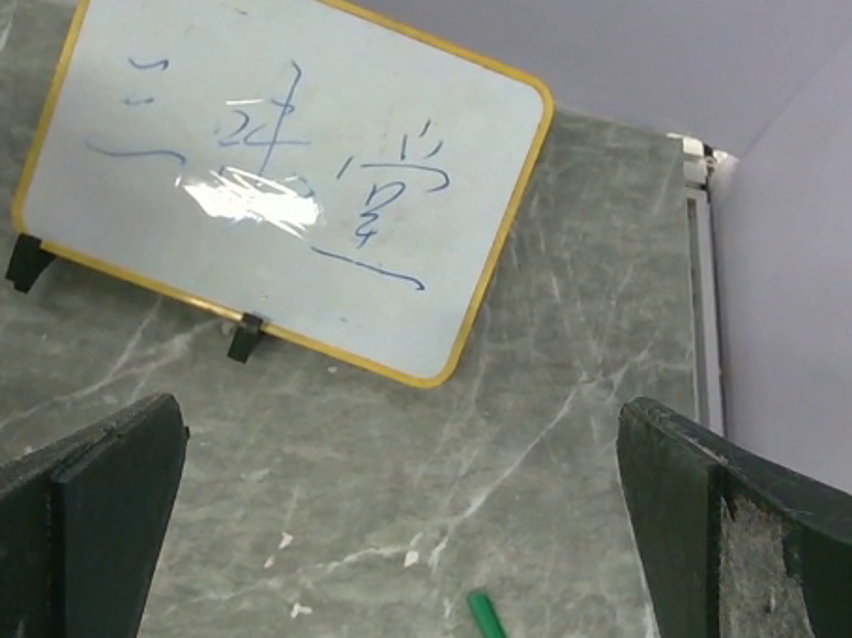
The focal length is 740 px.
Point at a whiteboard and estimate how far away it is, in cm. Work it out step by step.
Position in the image: (257, 146)
Edges: (57, 72), (501, 241)
Size in the image = sqrt((501 - 57)^2 + (241 - 72)^2) = 475 px
Real size ≈ 29.8 cm
Distance = focal length * real size / size in the image = 740 * 29.8 / 475 = 46.4 cm
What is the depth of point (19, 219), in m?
0.464
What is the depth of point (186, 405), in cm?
47.2
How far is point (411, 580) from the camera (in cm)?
45.1
